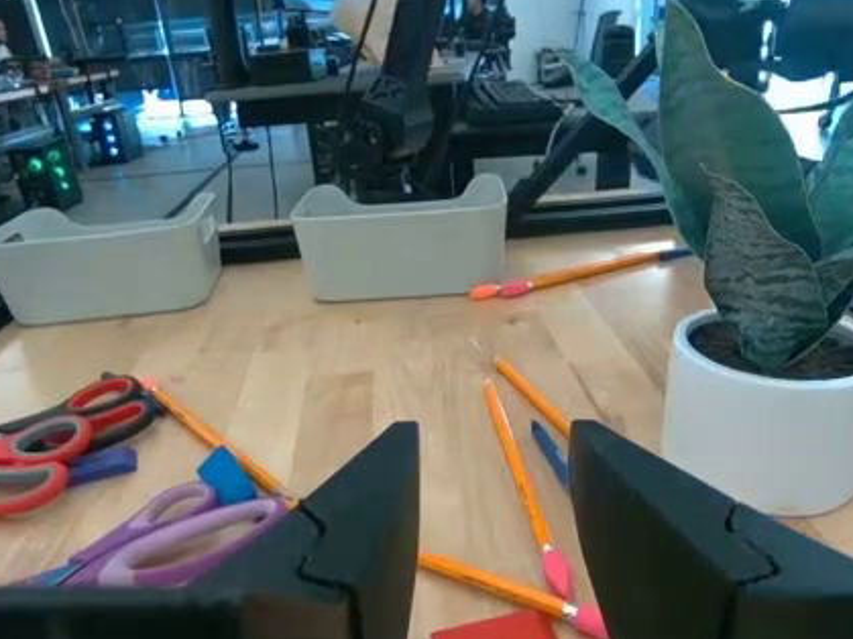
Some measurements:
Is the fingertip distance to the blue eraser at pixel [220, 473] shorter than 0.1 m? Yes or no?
No.

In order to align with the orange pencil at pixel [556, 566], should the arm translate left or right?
Right.

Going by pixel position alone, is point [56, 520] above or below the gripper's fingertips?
Below.

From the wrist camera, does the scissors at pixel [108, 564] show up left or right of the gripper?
Left.

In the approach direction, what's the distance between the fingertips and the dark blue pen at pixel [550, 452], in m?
0.230 m.

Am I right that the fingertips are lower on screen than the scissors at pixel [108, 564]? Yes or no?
No.

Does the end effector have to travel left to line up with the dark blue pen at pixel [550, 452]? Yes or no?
No.

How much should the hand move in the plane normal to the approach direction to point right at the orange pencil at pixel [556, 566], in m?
Right: 0.042 m, down: 0.138 m.

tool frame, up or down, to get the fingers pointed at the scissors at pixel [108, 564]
Down.

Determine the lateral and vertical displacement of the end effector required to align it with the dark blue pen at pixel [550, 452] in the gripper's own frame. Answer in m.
Right: 0.053 m, down: 0.131 m.

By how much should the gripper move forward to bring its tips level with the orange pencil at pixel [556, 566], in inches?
5.6 in.

